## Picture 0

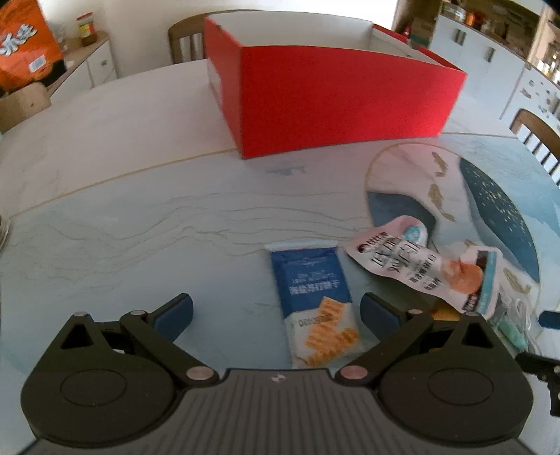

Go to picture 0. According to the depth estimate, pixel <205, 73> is 361 mm from the camera.
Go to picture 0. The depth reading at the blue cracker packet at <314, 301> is 159 mm.
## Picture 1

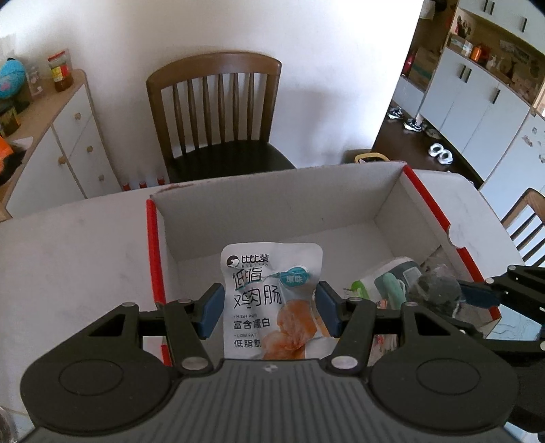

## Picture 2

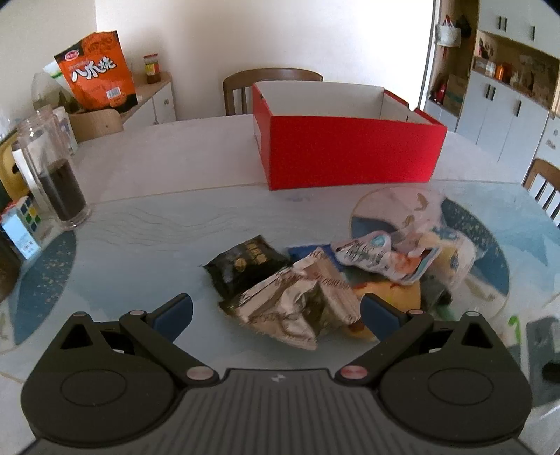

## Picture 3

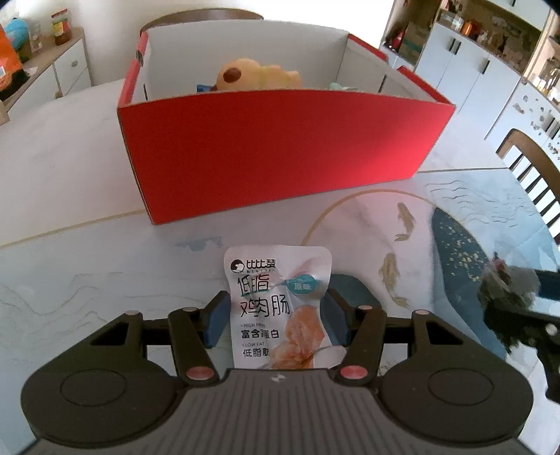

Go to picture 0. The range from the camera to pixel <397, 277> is 155 mm.
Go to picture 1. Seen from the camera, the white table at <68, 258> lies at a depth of 259 mm.
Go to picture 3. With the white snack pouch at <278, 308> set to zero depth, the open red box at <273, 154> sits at 25 mm.
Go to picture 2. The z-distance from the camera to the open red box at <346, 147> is 325 mm.
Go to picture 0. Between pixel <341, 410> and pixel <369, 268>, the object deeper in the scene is pixel <369, 268>.
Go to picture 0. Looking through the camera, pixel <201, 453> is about 34 mm away.
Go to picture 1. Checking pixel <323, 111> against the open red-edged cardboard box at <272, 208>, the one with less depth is the open red-edged cardboard box at <272, 208>.
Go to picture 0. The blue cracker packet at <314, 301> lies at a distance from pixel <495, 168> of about 360 mm.
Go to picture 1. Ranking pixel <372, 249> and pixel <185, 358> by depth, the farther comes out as pixel <372, 249>.
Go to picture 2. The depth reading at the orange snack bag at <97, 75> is 469 mm.
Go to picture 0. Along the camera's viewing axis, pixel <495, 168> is 284 mm out.
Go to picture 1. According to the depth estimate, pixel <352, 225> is 337 mm from the camera.
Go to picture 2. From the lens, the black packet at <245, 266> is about 227 mm away.
